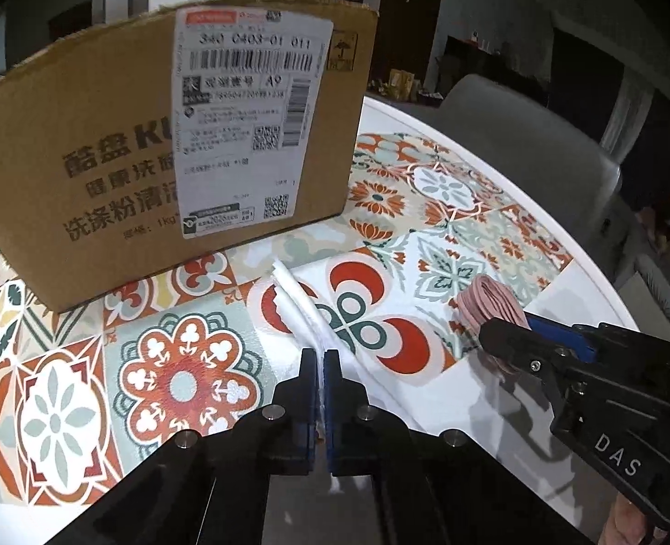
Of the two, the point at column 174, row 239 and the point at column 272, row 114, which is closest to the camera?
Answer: the point at column 272, row 114
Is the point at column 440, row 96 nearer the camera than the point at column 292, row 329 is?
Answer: no
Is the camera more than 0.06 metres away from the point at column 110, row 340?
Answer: yes
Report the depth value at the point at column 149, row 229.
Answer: about 0.129 metres
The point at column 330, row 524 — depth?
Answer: about 0.082 metres
